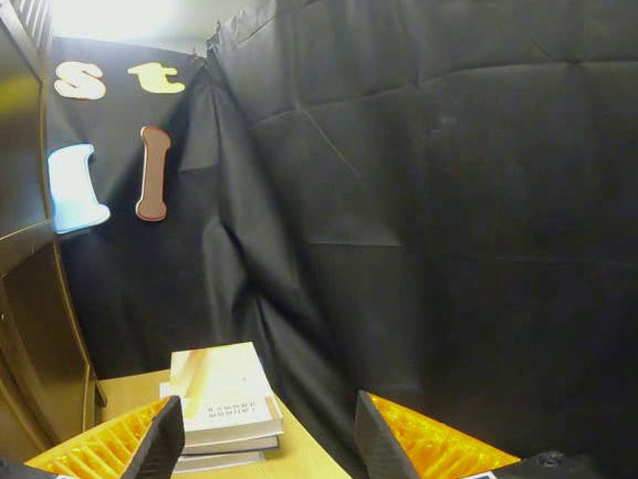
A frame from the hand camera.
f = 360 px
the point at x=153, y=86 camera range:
1055 millimeters
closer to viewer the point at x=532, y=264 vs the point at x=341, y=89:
The point at x=532, y=264
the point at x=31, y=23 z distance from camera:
278 millimeters
